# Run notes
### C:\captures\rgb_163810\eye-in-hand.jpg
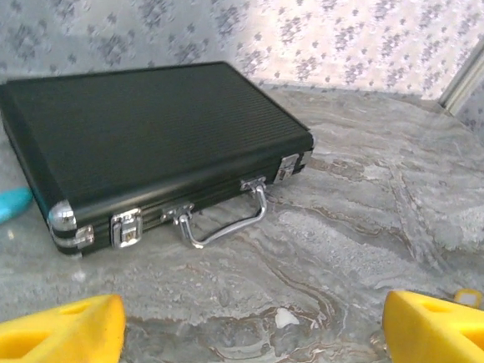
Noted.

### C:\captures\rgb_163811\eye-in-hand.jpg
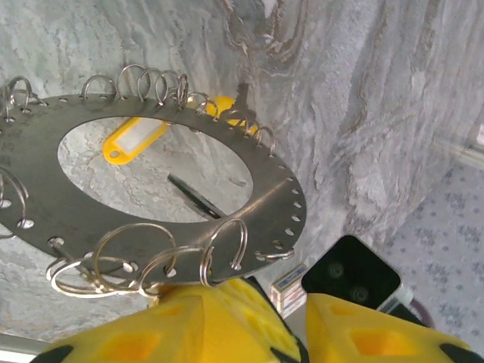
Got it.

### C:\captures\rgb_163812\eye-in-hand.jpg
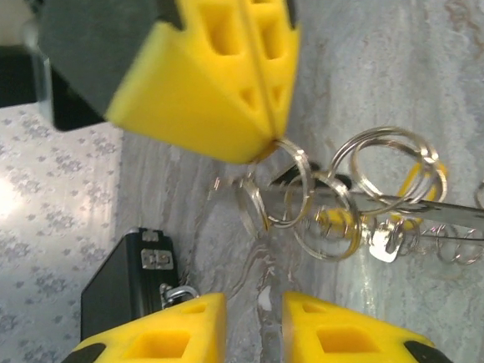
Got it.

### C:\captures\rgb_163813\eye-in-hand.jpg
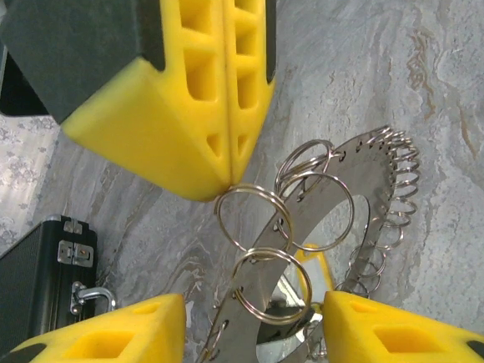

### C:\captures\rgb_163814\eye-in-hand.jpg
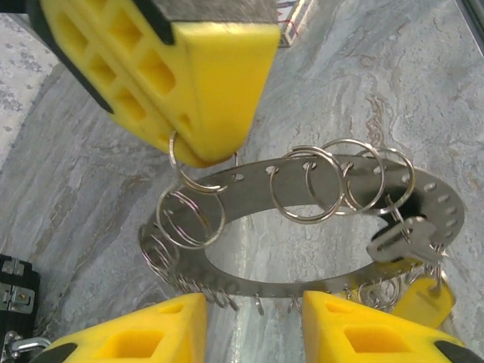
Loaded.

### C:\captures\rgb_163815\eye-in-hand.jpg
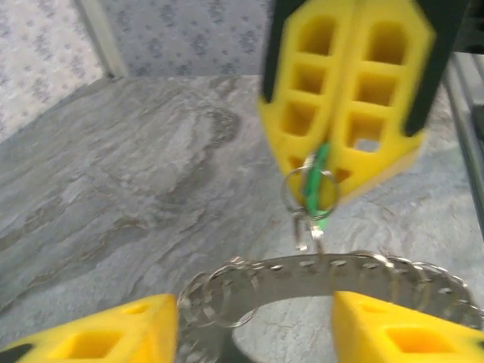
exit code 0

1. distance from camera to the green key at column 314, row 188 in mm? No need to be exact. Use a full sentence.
The distance from the camera to the green key at column 314, row 188 is 100 millimetres.
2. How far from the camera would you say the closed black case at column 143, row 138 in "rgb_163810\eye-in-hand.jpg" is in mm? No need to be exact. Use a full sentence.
The camera depth at the closed black case at column 143, row 138 in "rgb_163810\eye-in-hand.jpg" is 320 millimetres.
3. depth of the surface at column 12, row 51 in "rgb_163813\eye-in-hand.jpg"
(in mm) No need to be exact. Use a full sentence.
The surface at column 12, row 51 in "rgb_163813\eye-in-hand.jpg" has a depth from the camera of 82 millimetres.
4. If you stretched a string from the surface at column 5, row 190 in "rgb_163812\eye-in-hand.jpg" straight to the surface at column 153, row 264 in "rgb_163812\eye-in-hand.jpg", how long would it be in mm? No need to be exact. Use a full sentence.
The estimated distance from the surface at column 153, row 264 in "rgb_163812\eye-in-hand.jpg" to the surface at column 5, row 190 in "rgb_163812\eye-in-hand.jpg" is 362 millimetres.
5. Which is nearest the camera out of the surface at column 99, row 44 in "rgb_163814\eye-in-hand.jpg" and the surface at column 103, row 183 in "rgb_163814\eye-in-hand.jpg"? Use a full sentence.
Between the surface at column 99, row 44 in "rgb_163814\eye-in-hand.jpg" and the surface at column 103, row 183 in "rgb_163814\eye-in-hand.jpg", the one that comes first in depth is the surface at column 99, row 44 in "rgb_163814\eye-in-hand.jpg".
